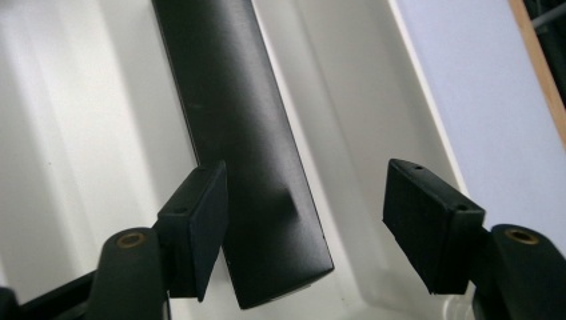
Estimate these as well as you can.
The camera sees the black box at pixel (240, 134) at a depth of 13.6 cm.
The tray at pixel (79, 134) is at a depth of 16.5 cm.
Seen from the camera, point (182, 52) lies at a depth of 13.4 cm.
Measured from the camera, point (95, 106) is 17.0 cm away.
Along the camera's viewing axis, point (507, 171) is 27.4 cm out.
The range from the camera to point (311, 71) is 21.7 cm.
